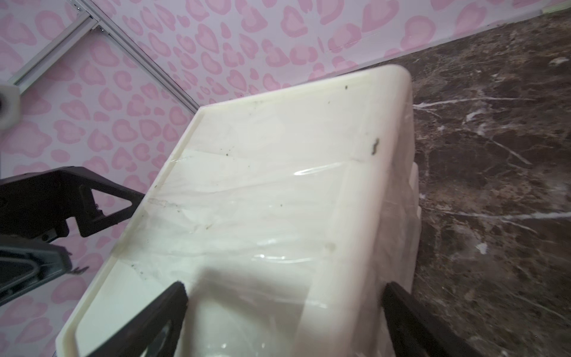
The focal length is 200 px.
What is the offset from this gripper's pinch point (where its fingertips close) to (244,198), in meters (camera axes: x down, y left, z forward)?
(-0.041, 0.022, 0.014)

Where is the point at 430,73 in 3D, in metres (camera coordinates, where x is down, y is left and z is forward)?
(-0.172, -0.256, 0.348)

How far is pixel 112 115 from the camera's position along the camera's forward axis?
65.3cm

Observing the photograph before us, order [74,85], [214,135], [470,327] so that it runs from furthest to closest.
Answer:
[74,85] > [470,327] > [214,135]

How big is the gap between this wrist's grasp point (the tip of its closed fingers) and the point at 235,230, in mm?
37

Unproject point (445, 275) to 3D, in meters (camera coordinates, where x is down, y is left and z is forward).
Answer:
(0.099, -0.177, 0.219)

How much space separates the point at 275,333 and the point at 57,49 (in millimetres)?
843

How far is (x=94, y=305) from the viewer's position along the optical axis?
138 mm

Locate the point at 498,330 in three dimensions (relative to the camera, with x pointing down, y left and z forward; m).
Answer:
(0.129, -0.198, 0.183)

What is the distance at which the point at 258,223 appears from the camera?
3.77 inches

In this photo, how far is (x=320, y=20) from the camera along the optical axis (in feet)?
1.430

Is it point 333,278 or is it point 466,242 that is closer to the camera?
point 333,278

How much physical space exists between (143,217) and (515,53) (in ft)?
1.665

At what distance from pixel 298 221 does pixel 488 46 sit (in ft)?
1.467

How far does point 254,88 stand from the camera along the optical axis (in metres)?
0.661

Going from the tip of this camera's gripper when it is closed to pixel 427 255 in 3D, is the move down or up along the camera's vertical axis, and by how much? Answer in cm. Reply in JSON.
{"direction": "down", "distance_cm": 3.3}

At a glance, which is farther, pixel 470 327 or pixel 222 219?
pixel 470 327

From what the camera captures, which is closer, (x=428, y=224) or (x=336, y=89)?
(x=336, y=89)

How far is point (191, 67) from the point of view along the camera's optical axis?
67.6 cm

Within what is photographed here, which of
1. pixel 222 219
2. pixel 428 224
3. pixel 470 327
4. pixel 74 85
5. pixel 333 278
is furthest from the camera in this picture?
pixel 74 85

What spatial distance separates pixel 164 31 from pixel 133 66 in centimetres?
19.8

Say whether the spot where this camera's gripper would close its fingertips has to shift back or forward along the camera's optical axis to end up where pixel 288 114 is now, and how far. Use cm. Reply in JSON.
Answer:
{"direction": "forward", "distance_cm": 2.7}

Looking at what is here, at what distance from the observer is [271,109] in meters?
0.133

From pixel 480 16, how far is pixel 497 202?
33.0 centimetres

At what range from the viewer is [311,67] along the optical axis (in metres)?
0.532

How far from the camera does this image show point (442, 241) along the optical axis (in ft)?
0.767

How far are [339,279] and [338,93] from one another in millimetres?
86
